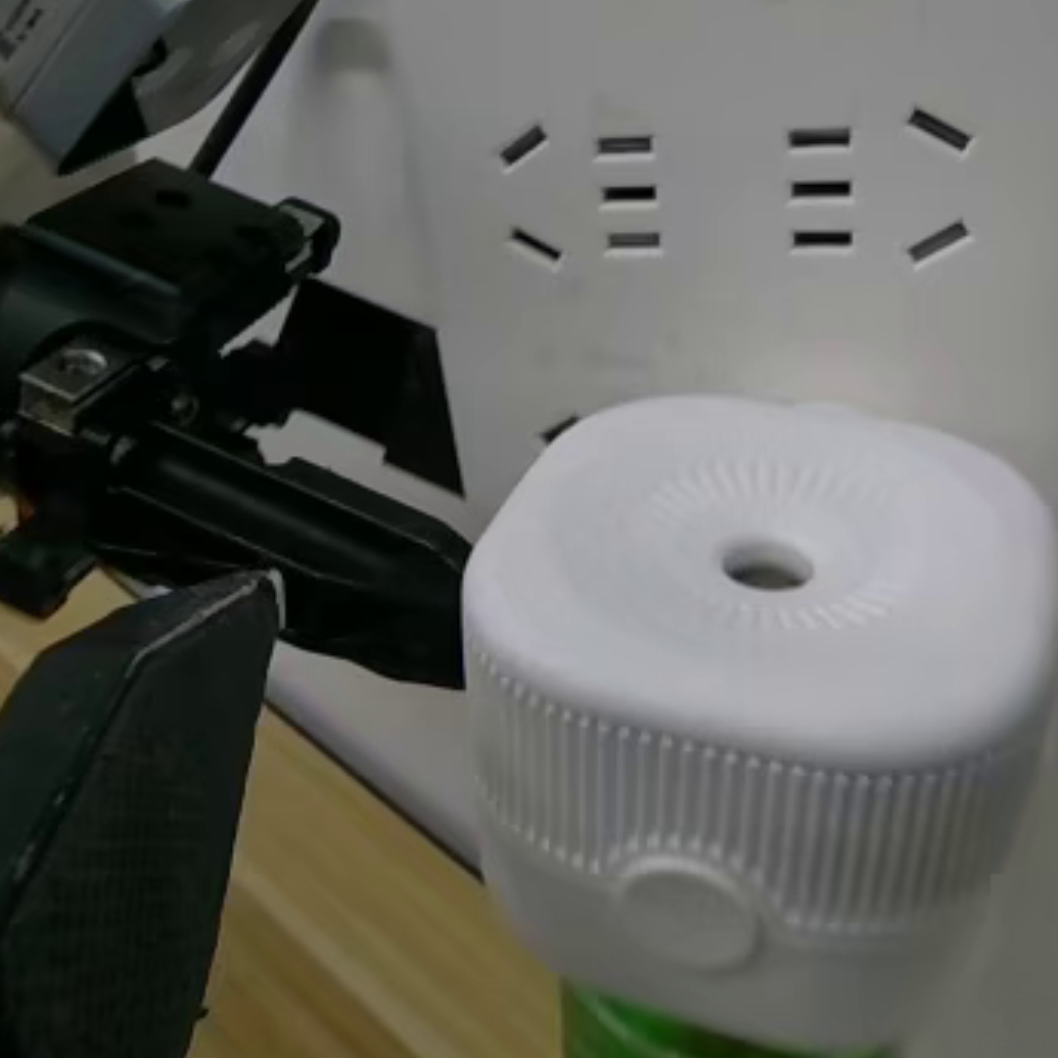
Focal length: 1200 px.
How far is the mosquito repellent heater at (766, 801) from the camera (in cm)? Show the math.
Physical size ≈ 4.8 cm
Edge pixels: (478, 756), (1011, 840)
Size in the image = √((1011 − 478)² + (840 − 756)²) = 540 px
Distance = focal length × physical size ÷ size in the image = 1200 × 4.8 ÷ 540 = 10.7 cm
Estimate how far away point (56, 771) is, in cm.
6.7
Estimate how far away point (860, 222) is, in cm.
14.7
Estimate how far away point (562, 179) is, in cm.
16.3
